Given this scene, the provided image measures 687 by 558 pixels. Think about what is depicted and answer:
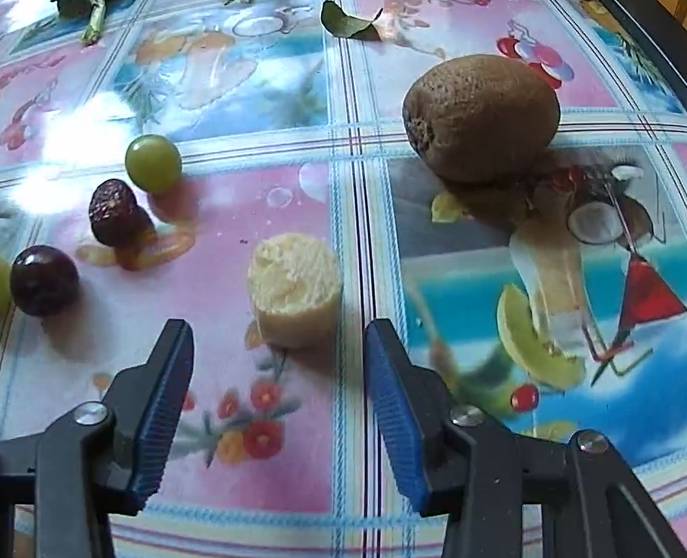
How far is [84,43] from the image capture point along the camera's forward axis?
0.789ft

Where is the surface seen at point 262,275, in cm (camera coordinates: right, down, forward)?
(-2.3, -0.1, 12.4)

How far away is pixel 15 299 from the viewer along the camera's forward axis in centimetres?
13.5

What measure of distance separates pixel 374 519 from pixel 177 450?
0.204 ft

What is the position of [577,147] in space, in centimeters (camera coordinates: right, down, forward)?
(10.3, -5.2, 16.6)

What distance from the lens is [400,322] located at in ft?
0.46

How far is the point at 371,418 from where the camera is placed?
12.6 centimetres

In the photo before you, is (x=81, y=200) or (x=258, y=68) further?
(x=258, y=68)

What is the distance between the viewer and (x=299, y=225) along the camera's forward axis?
0.16 m

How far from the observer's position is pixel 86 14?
0.27 meters

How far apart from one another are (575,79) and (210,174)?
183 mm

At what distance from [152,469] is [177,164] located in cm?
12.3

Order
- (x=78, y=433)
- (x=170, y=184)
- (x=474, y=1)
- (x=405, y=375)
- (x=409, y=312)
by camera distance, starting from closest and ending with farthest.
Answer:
(x=78, y=433) < (x=405, y=375) < (x=409, y=312) < (x=170, y=184) < (x=474, y=1)

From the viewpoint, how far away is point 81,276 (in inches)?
6.04

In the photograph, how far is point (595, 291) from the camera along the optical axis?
13.7cm

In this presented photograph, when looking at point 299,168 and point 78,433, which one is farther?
point 299,168

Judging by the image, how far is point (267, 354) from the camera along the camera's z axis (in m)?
0.14

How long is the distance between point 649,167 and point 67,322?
0.25m

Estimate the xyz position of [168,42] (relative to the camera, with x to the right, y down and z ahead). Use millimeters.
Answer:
(-103, -142, 225)

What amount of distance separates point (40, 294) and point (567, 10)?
0.32 m

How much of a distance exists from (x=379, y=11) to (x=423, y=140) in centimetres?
13.3

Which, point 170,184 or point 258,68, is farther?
point 258,68

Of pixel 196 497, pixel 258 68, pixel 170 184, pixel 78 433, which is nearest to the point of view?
pixel 78 433
